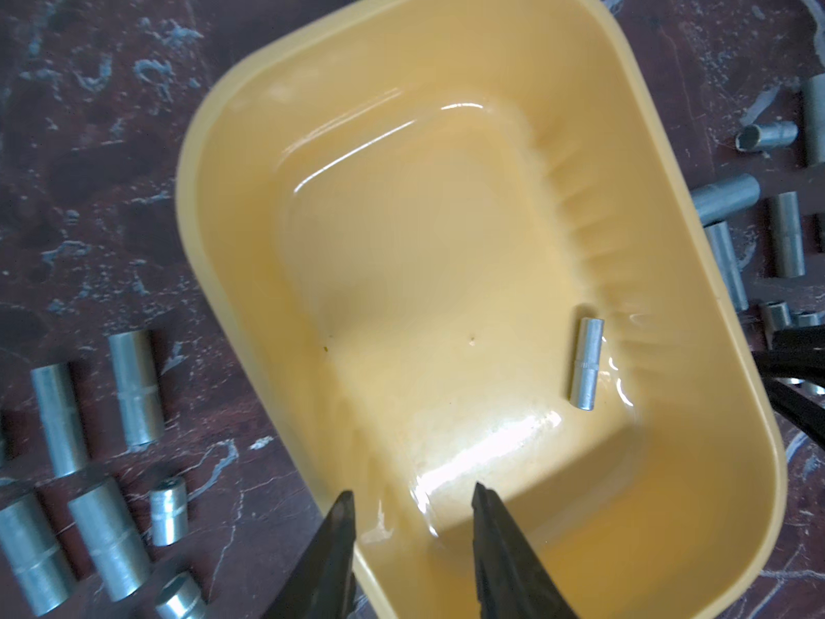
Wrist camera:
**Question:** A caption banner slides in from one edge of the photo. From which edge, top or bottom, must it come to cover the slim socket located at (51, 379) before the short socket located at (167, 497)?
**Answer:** Top

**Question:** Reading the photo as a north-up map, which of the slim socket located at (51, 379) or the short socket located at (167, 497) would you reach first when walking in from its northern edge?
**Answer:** The slim socket

